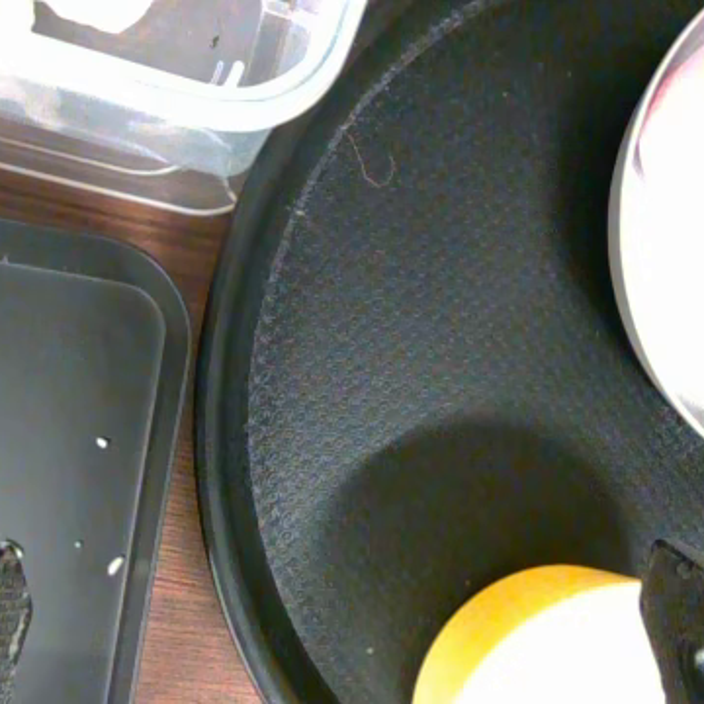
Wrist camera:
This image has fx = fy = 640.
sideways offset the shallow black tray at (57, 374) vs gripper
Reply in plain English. 3.3 in to the left.
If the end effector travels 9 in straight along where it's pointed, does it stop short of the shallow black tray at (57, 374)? no
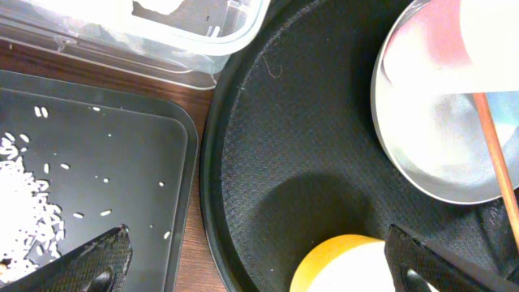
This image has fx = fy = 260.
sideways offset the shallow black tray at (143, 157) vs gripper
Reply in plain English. 3.4 in to the left.
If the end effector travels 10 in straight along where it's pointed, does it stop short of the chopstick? no
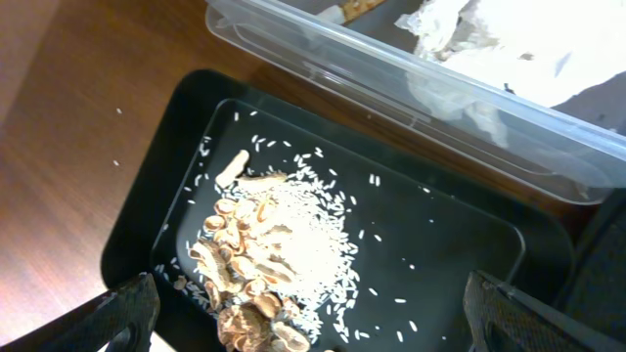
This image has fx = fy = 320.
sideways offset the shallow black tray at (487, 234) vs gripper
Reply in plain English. 4.3 in to the right.
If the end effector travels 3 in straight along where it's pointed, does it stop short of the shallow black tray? yes
